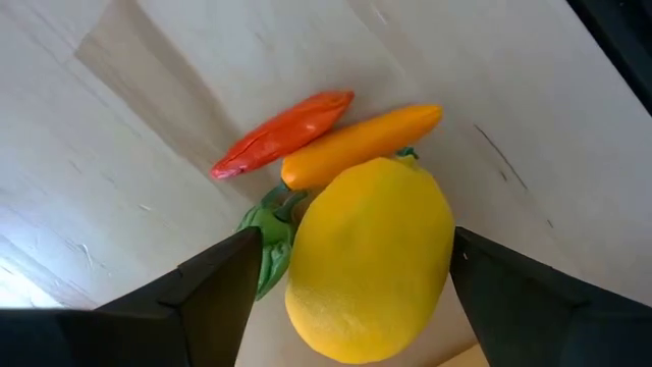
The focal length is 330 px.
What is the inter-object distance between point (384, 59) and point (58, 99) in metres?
0.123

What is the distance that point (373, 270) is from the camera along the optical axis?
92mm

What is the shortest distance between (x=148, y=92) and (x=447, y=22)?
0.362 feet

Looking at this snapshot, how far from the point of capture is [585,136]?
0.120 metres

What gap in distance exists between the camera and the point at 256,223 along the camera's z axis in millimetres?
119

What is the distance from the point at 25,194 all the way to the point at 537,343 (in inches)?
7.24

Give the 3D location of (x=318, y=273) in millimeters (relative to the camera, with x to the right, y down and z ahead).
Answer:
(-3, 25, 96)

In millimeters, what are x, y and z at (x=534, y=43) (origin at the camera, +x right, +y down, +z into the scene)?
(71, -49, 113)

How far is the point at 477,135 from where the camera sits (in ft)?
0.399

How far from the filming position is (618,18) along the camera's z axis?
0.109 metres

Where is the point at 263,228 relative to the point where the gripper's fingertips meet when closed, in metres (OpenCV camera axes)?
(-0.033, -0.004, 0.008)

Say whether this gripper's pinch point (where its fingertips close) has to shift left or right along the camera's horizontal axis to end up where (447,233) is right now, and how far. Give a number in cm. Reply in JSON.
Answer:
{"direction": "right", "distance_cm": 2.6}

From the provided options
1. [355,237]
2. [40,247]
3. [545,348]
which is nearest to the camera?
[545,348]

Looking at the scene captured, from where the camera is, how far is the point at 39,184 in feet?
0.439

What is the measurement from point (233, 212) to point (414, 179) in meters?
0.074

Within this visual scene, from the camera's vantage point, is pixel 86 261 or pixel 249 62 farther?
pixel 86 261

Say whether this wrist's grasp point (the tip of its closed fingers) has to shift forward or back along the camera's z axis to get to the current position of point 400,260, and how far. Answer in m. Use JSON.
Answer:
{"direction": "back", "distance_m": 0.017}

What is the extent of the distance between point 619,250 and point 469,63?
9.9 centimetres

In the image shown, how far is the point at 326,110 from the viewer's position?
0.109 m

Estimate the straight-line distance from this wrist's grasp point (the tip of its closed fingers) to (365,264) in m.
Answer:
0.018

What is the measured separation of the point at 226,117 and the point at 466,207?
99mm

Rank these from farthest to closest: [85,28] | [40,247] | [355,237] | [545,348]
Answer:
[40,247] → [85,28] → [355,237] → [545,348]

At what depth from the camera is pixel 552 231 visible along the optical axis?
13.1 centimetres

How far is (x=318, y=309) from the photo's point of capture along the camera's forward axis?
0.317ft

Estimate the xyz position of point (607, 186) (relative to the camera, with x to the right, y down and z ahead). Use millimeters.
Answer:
(107, 0, 125)

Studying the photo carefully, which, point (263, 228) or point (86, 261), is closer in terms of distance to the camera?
point (263, 228)

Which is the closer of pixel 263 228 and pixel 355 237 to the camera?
pixel 355 237
